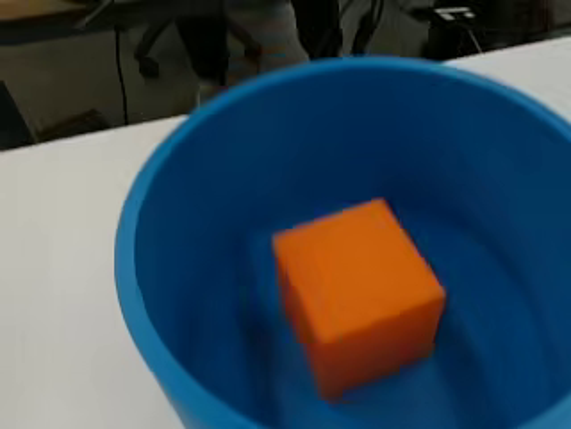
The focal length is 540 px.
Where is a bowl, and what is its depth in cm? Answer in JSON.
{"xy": [147, 222], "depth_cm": 19.1}
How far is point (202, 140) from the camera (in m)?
0.219
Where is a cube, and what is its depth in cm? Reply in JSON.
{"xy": [357, 286], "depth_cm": 20.4}
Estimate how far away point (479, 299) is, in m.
0.254
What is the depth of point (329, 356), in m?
0.200
